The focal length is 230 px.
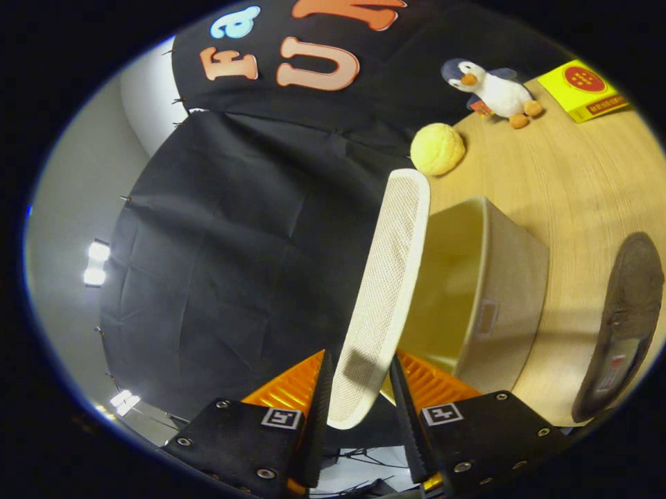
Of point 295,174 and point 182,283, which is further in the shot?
point 295,174

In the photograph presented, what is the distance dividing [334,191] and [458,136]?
68.8cm

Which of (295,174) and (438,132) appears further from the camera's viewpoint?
(295,174)

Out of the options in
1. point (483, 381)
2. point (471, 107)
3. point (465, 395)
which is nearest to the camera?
point (465, 395)

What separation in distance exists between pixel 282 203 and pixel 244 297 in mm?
510

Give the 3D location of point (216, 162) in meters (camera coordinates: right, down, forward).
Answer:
(-0.612, -0.517, 0.992)

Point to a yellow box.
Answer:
[581, 89]

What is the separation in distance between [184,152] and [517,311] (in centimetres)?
148.5

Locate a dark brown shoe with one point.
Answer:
(626, 319)

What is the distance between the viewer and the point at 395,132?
0.964 metres

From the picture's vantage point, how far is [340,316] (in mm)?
981

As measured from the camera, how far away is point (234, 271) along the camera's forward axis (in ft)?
2.990

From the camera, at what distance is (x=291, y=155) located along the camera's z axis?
106.6 cm

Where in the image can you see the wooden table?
(585, 187)

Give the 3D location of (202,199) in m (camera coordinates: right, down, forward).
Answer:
(-0.627, -0.274, 0.942)

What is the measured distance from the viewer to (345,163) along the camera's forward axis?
42.55 inches

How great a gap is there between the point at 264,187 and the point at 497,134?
3.146ft

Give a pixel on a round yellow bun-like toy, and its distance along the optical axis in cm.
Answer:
(437,148), 51.0 cm

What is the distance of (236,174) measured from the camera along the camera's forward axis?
1.001 metres

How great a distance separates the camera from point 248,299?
89.8cm

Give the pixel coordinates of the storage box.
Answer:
[501, 291]

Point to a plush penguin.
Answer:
(495, 86)

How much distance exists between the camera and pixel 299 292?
0.961 meters
